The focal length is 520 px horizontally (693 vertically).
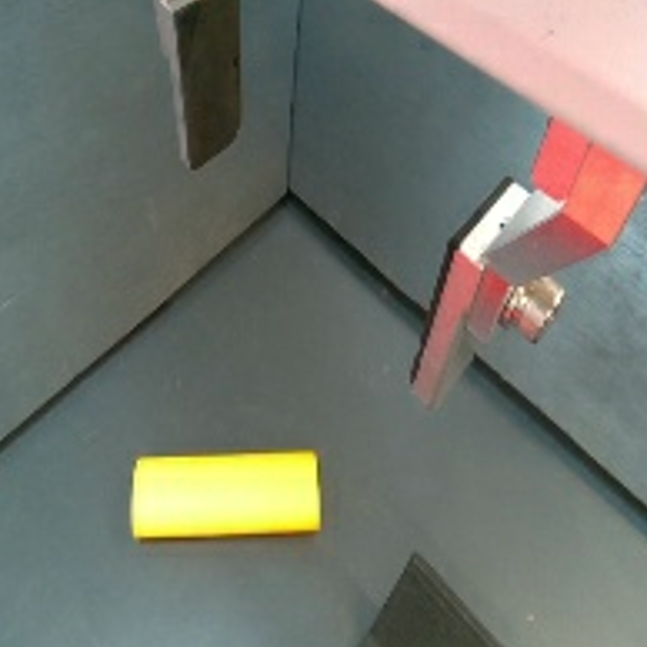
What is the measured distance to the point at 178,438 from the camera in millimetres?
311

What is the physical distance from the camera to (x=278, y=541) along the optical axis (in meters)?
0.29

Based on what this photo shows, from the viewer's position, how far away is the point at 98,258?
32.4 cm

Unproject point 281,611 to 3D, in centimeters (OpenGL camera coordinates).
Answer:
(-2.2, -11.3, -26.9)

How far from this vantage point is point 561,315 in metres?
0.33

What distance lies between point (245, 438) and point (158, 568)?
7.6 cm

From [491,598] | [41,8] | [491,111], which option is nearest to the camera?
[491,598]

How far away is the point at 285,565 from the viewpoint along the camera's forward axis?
280mm

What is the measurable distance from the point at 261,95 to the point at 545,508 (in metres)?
0.28

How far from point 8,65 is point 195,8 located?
235 millimetres

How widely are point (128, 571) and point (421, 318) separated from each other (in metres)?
0.23

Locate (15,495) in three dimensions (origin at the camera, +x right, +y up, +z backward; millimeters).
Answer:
(-179, -75, -285)

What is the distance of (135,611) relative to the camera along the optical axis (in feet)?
0.86

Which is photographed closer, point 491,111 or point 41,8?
point 41,8

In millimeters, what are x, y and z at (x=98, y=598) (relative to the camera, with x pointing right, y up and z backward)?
(-119, -109, -263)

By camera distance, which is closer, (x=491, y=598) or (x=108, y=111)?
(x=491, y=598)

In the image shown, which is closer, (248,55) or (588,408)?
(588,408)

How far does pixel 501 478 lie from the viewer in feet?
1.04

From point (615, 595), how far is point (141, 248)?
1.044 feet

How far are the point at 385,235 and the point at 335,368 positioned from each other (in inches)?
3.27

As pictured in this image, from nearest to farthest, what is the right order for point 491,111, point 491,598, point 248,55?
point 491,598 → point 491,111 → point 248,55

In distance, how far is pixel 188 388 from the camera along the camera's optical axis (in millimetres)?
329

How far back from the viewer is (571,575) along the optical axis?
0.955 feet
